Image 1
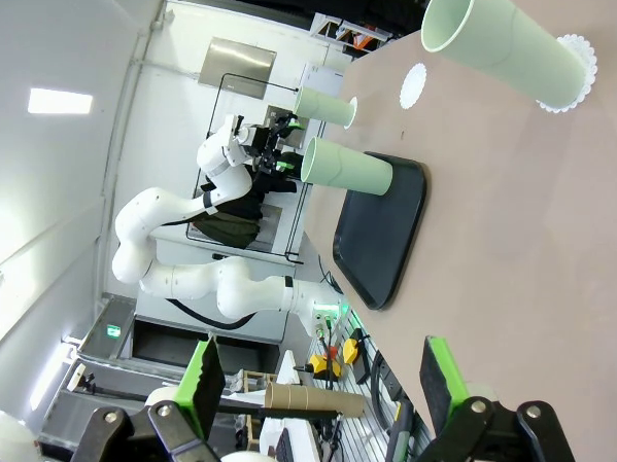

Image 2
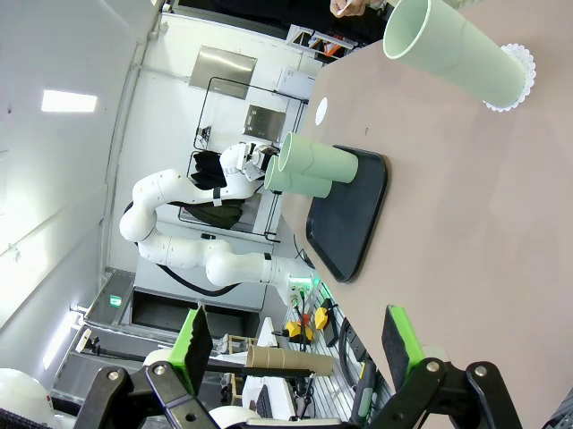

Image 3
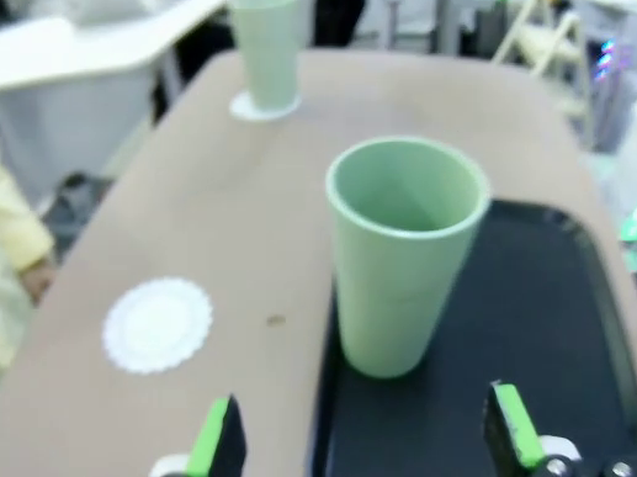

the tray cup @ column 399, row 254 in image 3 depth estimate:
21.7 cm
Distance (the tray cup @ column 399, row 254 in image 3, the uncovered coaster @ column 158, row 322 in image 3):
24.3 cm
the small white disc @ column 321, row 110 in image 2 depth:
101.3 cm
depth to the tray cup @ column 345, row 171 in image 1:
64.7 cm
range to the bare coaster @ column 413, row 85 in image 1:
66.5 cm
